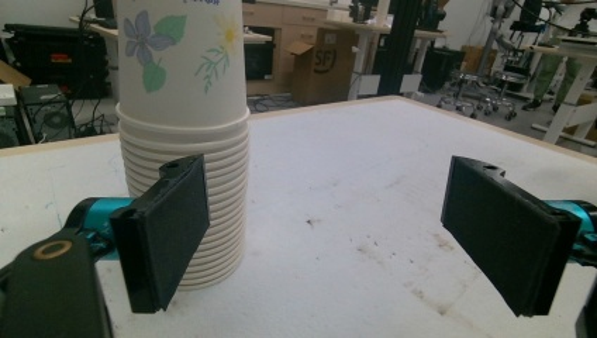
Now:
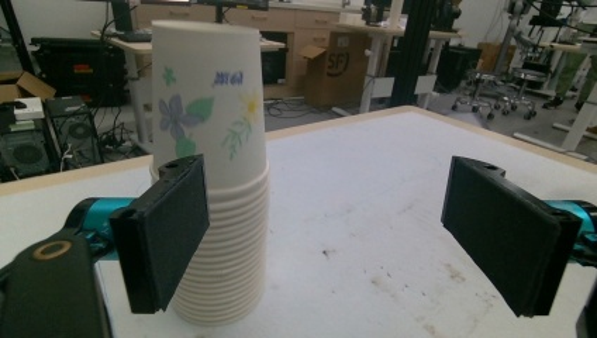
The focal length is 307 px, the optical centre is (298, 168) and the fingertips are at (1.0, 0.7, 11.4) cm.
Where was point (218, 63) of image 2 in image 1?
out of view
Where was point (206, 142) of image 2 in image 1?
[177, 70]
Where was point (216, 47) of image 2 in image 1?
out of view
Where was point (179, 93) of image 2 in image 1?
[146, 9]
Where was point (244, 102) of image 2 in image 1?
[221, 27]
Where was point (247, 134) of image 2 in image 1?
[224, 66]
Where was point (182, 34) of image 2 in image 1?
out of view
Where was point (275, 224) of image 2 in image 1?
[257, 195]
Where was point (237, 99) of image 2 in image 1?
[212, 22]
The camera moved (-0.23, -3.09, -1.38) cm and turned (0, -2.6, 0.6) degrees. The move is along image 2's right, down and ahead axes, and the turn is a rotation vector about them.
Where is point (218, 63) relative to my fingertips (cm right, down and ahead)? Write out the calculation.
In image 1: out of view, so can't triangulate
Depth by eye ≈ 14.0 cm
Right of the camera = (x - centre x) × depth / focal length = (218 - 298) × 14.0 / 307 = -3.6 cm
Down from the camera = (y - centre y) × depth / focal length = (63 - 168) × 14.0 / 307 = -4.8 cm
Offset = (right, down, depth) - fingertips = (-3.6, -4.8, 14.0) - (1.0, 0.7, 11.4) = (-4.6, -5.5, 2.6) cm
Between the fingers? no
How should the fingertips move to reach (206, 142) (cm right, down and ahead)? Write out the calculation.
In image 1: (177, 70)
Lens distortion: small
Without the rotation = (177, 70) rotated by (0, 2.6, -0.6) degrees = (192, 73)
Parallax in y = 73 - 142 = -69 px
Pixels from centre = 73 - 168 = -95 px
Depth = (focal length × move down - pixels from centre × move ahead) / parallax = (307 × (-3.09) - (-95) × (-1.38)) / (-69) = (-948.63 - 131.1) / (-69) = -1079.73 / (-69) = 15.6 cm
Right of the camera = (x - centre x) × depth / focal length = (206 - 298) × 15.6 / 307 = -4.7 cm
Down from the camera = (y - centre y) × depth / focal length = (142 - 168) × 15.6 / 307 = -1.3 cm
Offset = (right, down, depth) - fingertips = (-4.7, -1.3, 15.6) - (1.0, 0.7, 11.4) = (-5.7, -2.0, 4.2) cm
Between the fingers? no
